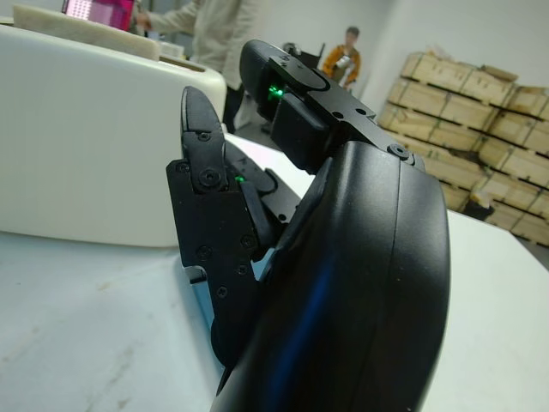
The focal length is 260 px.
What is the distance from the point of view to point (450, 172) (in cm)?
259.4

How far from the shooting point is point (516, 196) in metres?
2.441

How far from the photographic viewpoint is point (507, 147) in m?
2.271

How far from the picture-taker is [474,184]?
8.408ft

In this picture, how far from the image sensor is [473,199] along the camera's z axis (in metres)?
2.567

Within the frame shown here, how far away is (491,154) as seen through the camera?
2.411 meters

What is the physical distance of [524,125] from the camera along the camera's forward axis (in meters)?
2.126

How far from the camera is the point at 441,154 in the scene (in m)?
2.552

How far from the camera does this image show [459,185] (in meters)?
2.616
